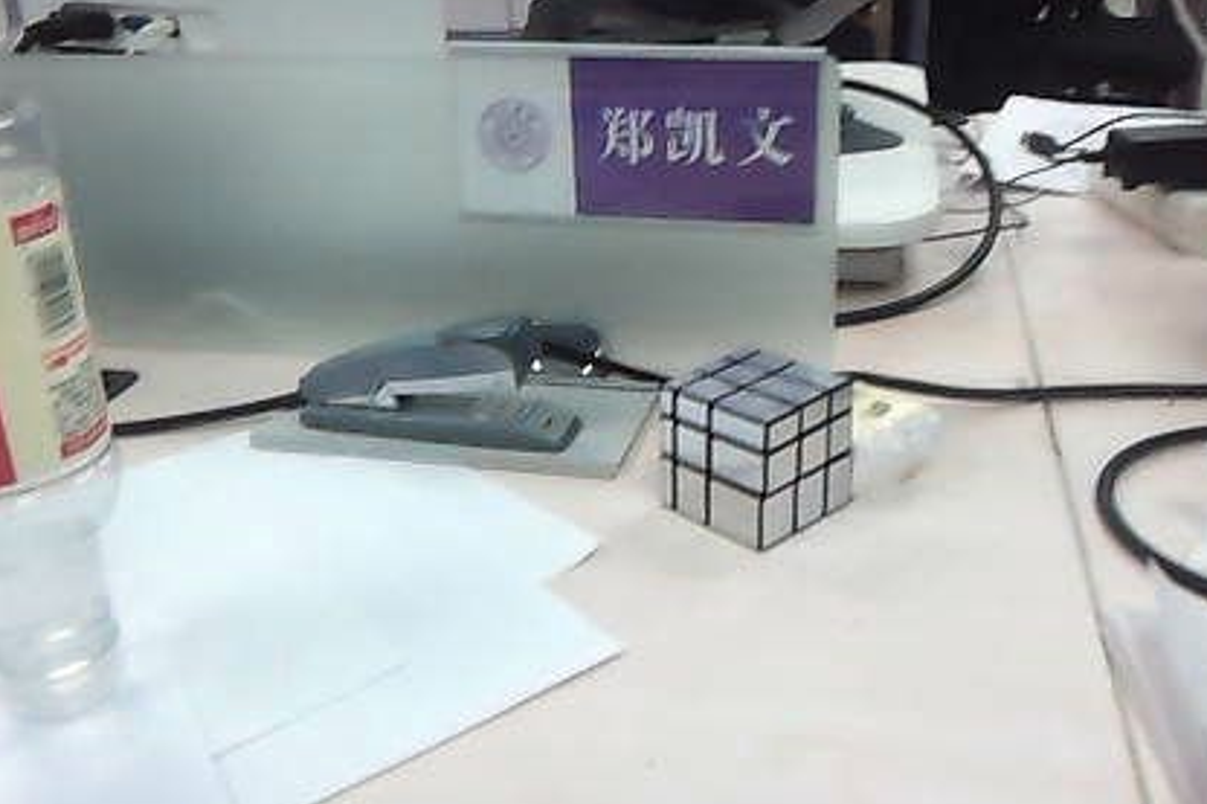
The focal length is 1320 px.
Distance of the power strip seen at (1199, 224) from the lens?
It's roughly 82.6 centimetres from the lens.
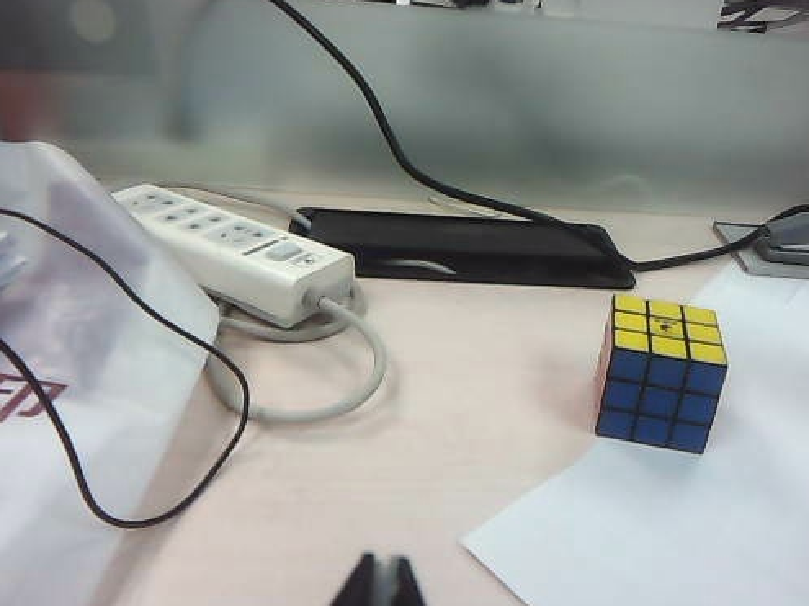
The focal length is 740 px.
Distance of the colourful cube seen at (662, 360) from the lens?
It's roughly 36.9 centimetres from the lens.
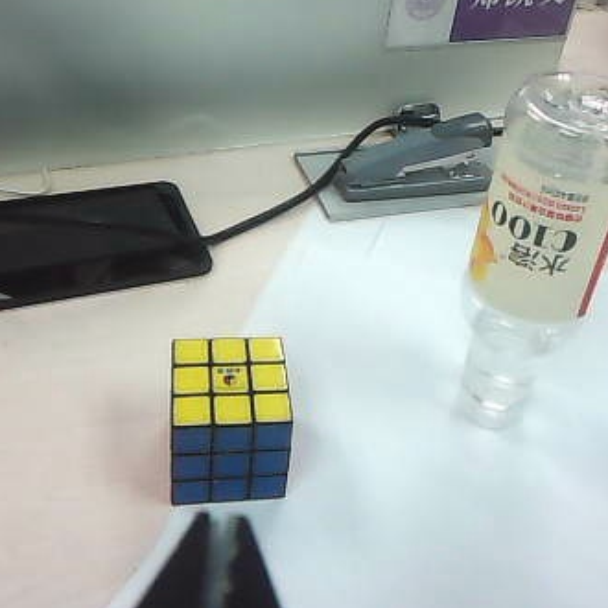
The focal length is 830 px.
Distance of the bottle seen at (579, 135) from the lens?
It's roughly 35.4 centimetres from the lens.
